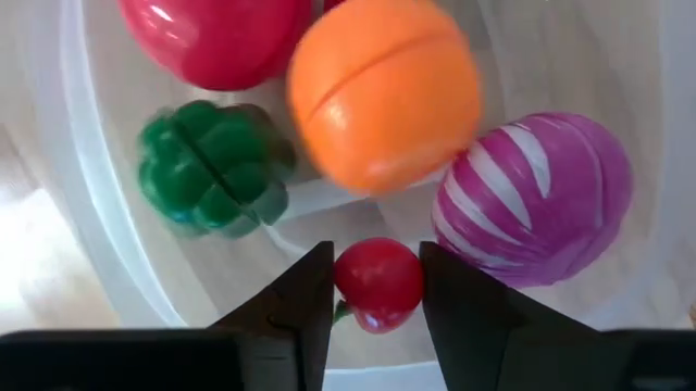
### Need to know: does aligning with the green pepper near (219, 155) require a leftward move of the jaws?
Yes

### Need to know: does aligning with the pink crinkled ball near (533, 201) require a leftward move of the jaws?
No

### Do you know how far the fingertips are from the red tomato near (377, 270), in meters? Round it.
0.02

